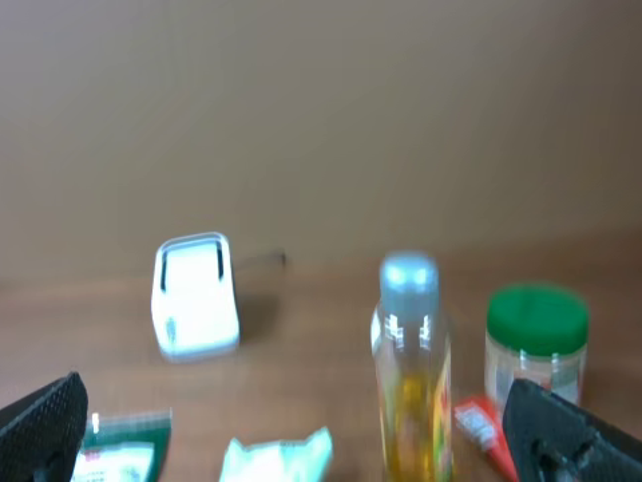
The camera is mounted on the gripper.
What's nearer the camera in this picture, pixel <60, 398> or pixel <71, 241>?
pixel <60, 398>
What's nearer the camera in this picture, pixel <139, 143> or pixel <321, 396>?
pixel <321, 396>
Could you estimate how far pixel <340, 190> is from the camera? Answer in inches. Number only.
23.9
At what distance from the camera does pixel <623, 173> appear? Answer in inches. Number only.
22.7
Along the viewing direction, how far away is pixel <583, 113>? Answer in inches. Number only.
21.6
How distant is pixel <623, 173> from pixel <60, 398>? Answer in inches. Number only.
26.5
